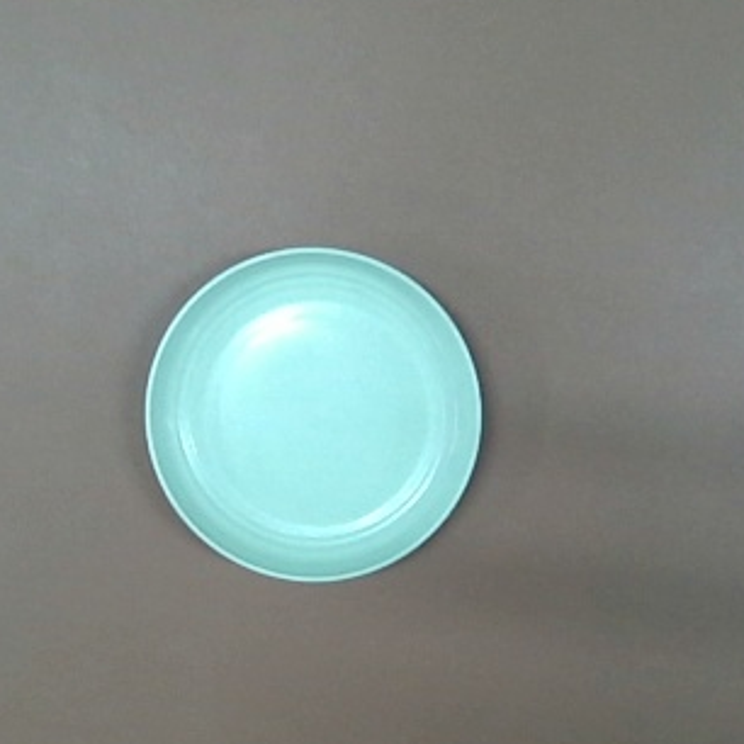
Input: Test: the mint plate at [314, 416] width greater than 39 centimetres?
Output: No
Input: What is the depth value of the mint plate at [314, 416]? A rough figure will do.
Output: Roughly 58 centimetres
